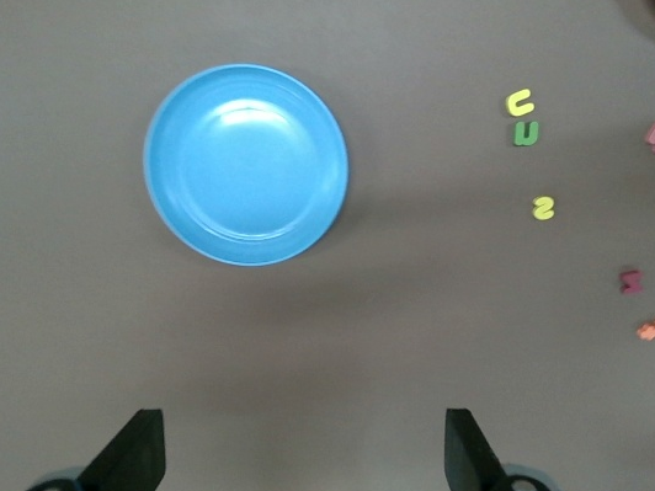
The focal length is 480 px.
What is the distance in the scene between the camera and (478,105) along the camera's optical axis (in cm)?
47.6

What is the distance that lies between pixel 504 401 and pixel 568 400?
0.257 ft

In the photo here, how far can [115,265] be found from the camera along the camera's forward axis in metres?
0.517

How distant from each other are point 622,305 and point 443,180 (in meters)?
0.259

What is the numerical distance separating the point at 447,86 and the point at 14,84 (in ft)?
1.398

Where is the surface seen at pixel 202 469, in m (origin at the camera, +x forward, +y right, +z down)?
(0.588, -0.153, 0.275)

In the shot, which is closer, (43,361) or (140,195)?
(140,195)

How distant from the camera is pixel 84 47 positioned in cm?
45.8

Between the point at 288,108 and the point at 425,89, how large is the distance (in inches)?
5.41

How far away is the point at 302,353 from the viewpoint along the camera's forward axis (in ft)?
1.795

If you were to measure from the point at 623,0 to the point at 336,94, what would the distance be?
0.293m

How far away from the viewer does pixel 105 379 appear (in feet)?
1.814

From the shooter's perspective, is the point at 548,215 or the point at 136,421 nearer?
the point at 136,421

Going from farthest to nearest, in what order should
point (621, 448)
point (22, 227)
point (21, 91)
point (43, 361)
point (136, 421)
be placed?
point (621, 448) → point (43, 361) → point (22, 227) → point (21, 91) → point (136, 421)

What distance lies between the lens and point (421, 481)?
596 mm

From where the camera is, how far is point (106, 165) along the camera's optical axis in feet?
1.602

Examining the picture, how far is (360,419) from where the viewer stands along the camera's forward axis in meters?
0.570

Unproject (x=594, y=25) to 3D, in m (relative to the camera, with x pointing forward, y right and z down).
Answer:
(0.457, 0.262, -0.217)

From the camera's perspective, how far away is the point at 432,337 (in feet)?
1.782

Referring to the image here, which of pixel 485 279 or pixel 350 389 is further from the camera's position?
pixel 350 389

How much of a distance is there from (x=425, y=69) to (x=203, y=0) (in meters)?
0.222

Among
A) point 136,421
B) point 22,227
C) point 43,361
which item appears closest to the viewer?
point 136,421

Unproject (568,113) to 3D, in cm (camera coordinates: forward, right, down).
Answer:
(47.9, 24.7, -13.5)
